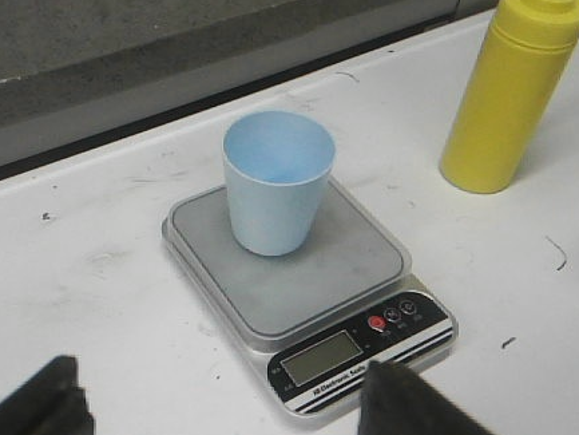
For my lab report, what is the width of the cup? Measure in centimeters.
6.4
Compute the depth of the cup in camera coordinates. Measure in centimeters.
46.1
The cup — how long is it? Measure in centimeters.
9.9
